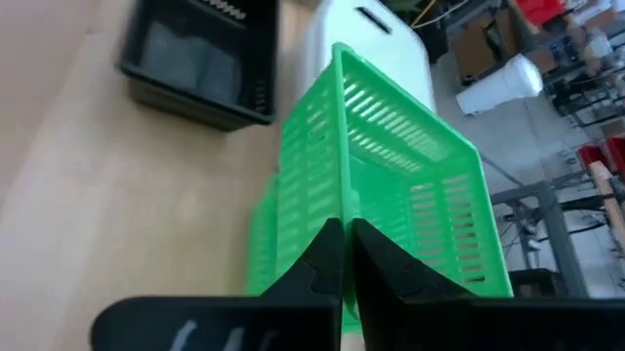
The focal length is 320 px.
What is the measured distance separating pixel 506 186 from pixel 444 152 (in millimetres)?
3297

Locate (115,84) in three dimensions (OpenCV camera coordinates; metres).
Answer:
(-0.145, -0.069, 0.231)

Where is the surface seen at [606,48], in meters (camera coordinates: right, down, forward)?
(2.464, -1.090, 2.653)

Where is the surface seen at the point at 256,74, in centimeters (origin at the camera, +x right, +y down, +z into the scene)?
(-5.0, -9.1, 28.1)

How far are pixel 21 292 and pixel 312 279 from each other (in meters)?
0.19

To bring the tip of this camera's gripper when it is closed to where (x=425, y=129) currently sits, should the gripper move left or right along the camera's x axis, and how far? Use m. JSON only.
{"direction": "right", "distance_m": 0.063}

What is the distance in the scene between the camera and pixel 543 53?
2.84 m

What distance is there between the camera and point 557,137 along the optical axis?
4.90 meters

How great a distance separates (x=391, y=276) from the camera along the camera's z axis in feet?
0.22

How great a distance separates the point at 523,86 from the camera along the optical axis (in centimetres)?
251.9

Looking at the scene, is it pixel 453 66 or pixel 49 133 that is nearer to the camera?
pixel 49 133

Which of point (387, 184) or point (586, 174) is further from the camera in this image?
point (586, 174)

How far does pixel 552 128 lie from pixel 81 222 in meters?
6.13

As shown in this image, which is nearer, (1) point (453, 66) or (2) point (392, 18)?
(2) point (392, 18)

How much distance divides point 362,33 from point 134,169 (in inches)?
9.84

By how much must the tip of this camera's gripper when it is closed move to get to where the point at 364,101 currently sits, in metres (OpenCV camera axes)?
(0.019, -0.063, 0.075)

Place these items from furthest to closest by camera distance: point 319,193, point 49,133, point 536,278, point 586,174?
point 586,174
point 536,278
point 49,133
point 319,193

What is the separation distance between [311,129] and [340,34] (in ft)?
0.62

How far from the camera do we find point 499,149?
3200 millimetres

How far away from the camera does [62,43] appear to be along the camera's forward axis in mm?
217

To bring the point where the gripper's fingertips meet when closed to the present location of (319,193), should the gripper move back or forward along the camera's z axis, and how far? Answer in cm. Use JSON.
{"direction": "forward", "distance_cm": 2.0}

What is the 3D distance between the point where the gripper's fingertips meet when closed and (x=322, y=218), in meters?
0.01

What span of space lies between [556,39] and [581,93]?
7.741 feet

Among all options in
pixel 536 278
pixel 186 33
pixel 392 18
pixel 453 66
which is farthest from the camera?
pixel 453 66

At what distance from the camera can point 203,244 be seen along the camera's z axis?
23.6cm

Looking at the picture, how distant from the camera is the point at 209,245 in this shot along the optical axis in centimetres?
23.8

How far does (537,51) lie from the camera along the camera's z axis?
2.81 metres
